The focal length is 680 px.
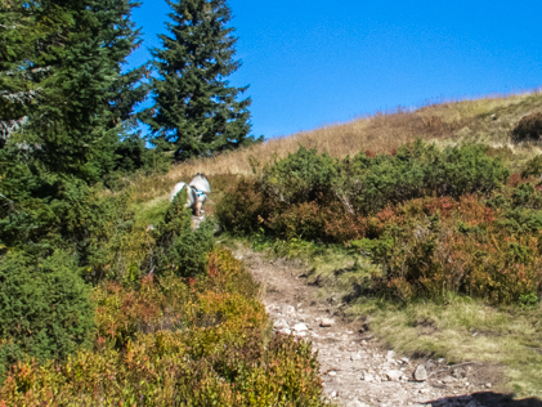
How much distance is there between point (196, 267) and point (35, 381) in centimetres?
634

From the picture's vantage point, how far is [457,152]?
16623 millimetres

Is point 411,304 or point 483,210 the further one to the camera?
point 483,210

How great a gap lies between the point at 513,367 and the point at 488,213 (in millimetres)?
6084

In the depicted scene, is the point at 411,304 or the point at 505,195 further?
the point at 505,195

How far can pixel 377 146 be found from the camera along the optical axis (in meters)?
25.0

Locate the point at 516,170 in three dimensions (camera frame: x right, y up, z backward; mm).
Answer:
(6778, 900, -17931)

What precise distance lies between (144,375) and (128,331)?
2688 millimetres

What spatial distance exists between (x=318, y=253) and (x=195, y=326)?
6.87m

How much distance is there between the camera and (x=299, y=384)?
534 centimetres

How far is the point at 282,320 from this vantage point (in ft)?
33.9

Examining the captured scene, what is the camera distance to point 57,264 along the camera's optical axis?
8.48 m

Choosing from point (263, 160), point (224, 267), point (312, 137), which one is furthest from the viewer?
point (312, 137)

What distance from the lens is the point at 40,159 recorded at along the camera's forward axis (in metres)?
10.4

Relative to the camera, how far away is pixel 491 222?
11404 mm

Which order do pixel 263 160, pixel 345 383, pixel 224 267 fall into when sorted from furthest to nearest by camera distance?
pixel 263 160, pixel 224 267, pixel 345 383

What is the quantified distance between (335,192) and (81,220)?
22.7 feet

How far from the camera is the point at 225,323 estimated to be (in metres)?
8.47

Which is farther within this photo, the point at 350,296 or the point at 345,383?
the point at 350,296

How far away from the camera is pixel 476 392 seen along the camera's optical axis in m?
6.07

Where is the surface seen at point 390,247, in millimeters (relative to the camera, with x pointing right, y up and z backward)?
(1971, -729, -10822)

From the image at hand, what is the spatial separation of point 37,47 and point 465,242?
22.4ft

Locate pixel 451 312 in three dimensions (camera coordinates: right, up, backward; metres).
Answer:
(2.38, -1.43, -8.59)
